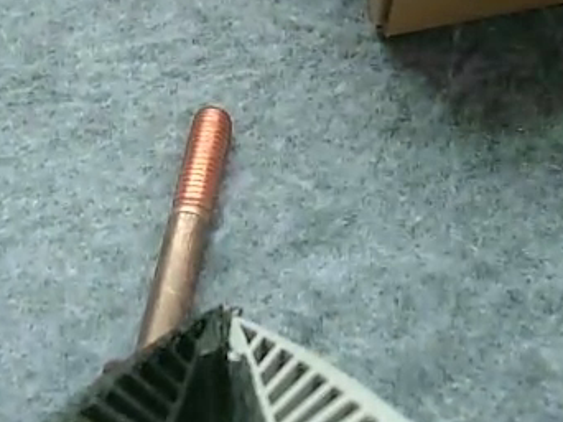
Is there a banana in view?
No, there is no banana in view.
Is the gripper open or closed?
The gripper looks closed, with its fingertips together.
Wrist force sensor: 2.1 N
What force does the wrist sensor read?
2.1 N
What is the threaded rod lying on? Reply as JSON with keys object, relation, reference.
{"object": "threaded rod", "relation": "on", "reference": "grey-blue carpet-like surface"}
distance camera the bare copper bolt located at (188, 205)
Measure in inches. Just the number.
6.7
